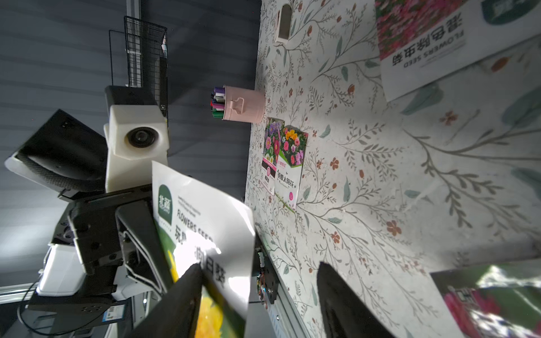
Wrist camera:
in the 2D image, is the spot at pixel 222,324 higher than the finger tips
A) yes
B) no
B

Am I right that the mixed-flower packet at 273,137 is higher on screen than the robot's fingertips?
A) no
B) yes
B

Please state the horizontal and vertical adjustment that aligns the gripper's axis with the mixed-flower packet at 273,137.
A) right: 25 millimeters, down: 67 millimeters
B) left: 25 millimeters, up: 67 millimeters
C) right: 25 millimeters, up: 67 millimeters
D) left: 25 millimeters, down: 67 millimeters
A

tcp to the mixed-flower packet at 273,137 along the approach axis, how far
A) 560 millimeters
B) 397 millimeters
B

